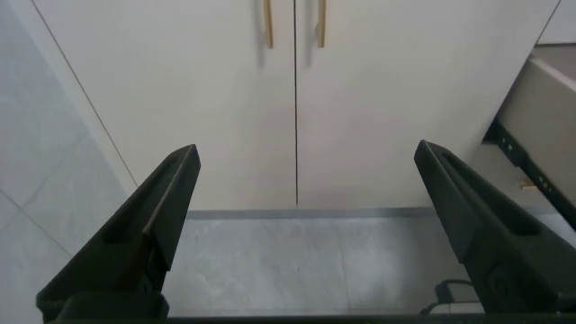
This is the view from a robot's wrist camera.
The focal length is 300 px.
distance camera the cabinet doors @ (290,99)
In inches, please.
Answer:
21.3 inches
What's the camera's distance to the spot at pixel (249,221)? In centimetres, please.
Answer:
84.7 centimetres
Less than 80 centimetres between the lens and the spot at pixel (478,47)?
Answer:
yes
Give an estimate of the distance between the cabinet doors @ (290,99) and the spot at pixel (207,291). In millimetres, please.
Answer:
518 millimetres
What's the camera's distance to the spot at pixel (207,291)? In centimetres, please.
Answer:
72.3 centimetres
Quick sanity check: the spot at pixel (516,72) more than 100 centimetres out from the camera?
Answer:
no
